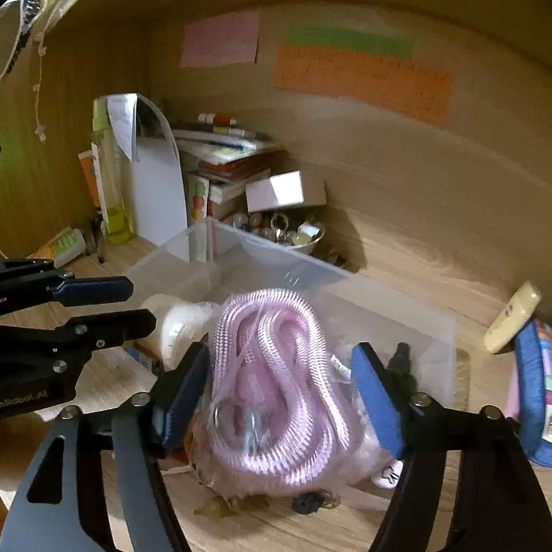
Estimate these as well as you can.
- Would a 2 cm slot accommodate the small white box widthwise?
- no
- Along the viewing direction, how far away is the white cup-like container?
- 16.7 cm
- what's the real distance the white cup-like container @ (181, 323) to the small white box @ (283, 191)
- 17.2 cm
